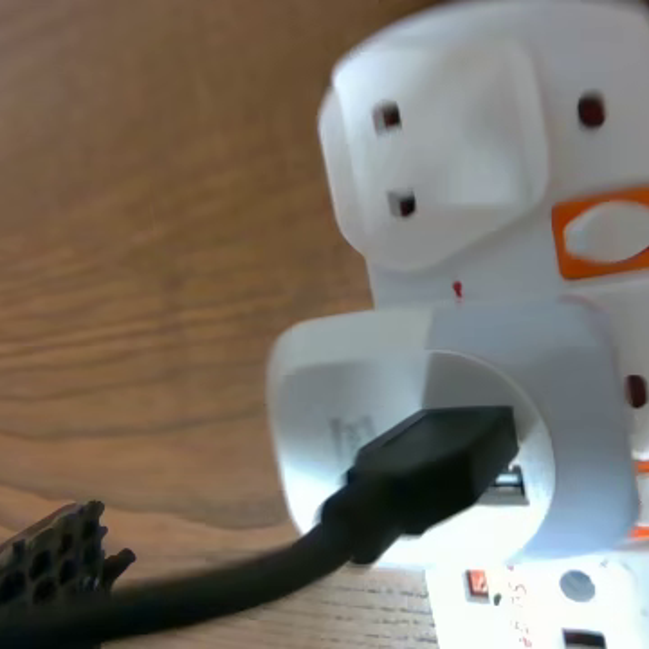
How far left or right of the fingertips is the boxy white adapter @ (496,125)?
2.4 cm to the right to line up with the boxy white adapter @ (496,125).
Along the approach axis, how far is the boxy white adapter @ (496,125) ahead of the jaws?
4.7 cm from the fingertips.
